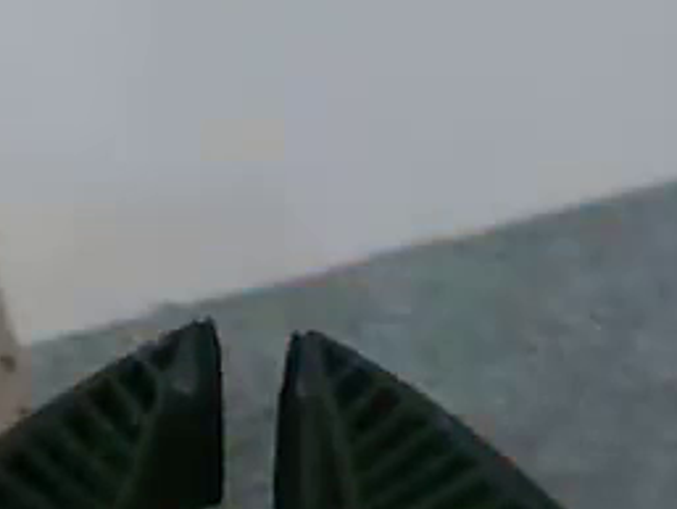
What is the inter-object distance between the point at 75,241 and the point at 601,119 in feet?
0.760

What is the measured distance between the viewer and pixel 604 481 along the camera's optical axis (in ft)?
1.227

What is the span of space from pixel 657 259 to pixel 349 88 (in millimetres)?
140

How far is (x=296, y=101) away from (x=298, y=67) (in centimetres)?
1.5

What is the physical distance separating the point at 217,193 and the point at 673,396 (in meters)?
0.212

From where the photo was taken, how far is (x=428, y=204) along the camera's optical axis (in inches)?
20.57

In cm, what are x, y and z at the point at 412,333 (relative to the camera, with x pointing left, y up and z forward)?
(-2.7, -2.9, 45.3)

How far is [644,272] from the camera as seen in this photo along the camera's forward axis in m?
0.451

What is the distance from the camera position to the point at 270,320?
0.483 meters

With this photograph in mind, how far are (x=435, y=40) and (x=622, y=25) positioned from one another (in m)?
0.076

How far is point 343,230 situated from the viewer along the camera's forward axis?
20.79 inches

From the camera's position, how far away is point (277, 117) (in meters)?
0.503

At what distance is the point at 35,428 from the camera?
0.351 feet

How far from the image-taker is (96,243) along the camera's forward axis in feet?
1.717

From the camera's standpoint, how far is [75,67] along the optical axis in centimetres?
48.3

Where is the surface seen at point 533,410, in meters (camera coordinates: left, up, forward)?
(-0.063, -0.050, 0.405)

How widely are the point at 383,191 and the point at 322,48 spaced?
0.229 feet

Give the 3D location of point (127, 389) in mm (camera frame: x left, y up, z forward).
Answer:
(20, -13, 116)
